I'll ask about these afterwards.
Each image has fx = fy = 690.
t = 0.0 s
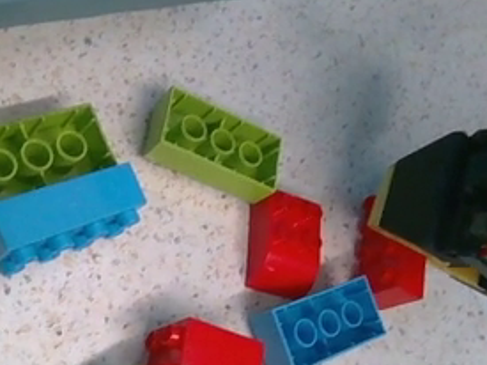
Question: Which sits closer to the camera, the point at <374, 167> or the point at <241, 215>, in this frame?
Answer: The point at <241, 215> is the nearer one.

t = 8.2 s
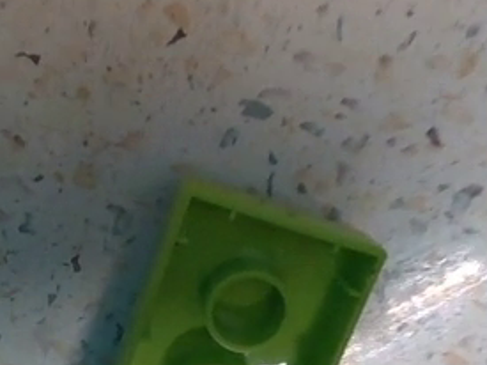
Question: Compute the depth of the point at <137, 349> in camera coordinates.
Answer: It's about 10.3 centimeters away.

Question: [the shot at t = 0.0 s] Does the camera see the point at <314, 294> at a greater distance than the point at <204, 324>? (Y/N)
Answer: Y

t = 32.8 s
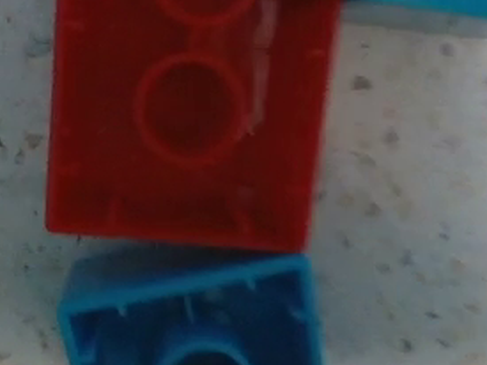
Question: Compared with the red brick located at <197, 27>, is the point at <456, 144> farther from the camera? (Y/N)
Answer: Y

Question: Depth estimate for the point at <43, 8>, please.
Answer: I'd say 9.7 centimeters.

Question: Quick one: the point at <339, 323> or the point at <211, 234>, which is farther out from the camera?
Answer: Looks like the point at <339, 323>.

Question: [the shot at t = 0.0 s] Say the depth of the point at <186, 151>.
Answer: 31.6 centimeters, roughly.

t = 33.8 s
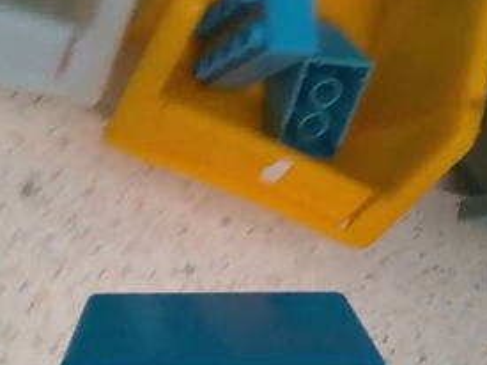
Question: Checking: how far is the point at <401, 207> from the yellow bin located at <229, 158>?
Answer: They're about 7.2 centimeters apart.

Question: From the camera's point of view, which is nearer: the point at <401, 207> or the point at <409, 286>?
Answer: The point at <401, 207> is closer.

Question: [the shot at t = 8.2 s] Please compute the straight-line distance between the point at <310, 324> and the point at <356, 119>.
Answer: approx 3.3 centimeters

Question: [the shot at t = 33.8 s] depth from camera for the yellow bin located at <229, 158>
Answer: 25.9 centimeters.

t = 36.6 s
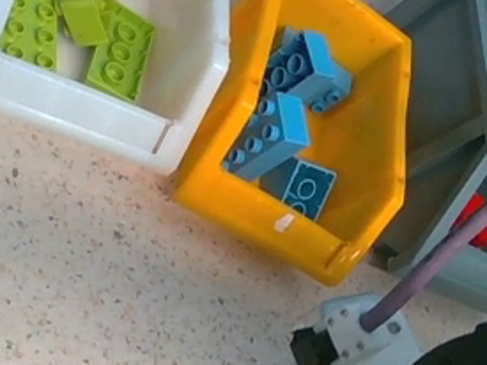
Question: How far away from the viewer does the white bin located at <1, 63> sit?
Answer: About 31.8 centimeters.

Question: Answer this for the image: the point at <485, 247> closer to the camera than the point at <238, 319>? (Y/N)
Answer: N

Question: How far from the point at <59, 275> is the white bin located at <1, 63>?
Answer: ~10.6 centimeters

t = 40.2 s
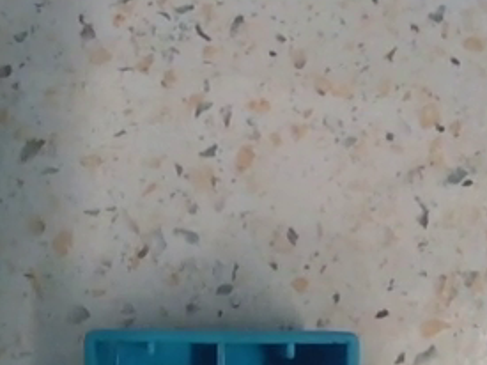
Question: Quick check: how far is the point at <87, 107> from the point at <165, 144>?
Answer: Best guess: 1.4 centimeters.

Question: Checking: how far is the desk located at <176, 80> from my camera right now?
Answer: Looks like 10.9 centimeters.

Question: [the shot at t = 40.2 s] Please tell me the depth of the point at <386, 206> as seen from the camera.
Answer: Roughly 10.6 centimeters from the viewpoint.

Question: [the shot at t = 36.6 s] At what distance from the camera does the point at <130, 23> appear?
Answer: It's roughly 41.8 centimeters from the lens.

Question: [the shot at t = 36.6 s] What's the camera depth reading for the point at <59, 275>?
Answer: Estimated at 34.2 centimeters.

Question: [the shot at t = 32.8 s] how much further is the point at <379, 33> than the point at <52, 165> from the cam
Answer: The point at <379, 33> sits 2.6 centimeters further back.

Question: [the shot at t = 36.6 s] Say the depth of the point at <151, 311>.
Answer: 36.7 centimeters from the camera.

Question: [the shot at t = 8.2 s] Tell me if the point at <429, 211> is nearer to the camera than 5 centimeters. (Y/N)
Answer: N

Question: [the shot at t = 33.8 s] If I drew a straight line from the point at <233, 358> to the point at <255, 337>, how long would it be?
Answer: 0.5 centimeters or so.

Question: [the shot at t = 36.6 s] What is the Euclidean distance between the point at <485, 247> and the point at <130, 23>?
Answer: Straight line: 34.4 centimeters.

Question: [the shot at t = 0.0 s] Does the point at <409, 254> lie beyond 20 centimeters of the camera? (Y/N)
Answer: Y

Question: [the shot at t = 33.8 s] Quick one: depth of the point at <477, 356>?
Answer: It's roughly 34.7 centimeters from the lens.

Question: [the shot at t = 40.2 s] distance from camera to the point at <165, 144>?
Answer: Roughly 10.7 centimeters.

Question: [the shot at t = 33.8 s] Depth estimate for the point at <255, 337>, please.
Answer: I'd estimate 7.1 centimeters.

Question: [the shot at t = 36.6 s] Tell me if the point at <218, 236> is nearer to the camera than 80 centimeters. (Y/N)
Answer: Y

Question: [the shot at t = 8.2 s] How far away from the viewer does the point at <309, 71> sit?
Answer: About 10.7 centimeters.

